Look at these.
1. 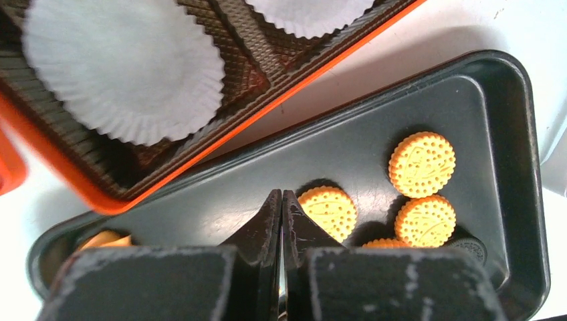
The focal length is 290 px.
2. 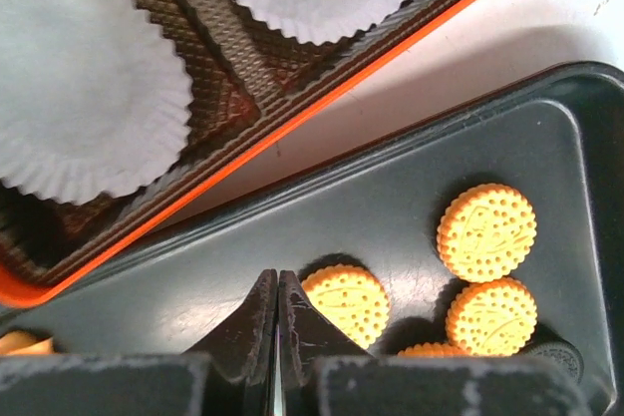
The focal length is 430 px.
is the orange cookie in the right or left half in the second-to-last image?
right
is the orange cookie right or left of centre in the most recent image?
right
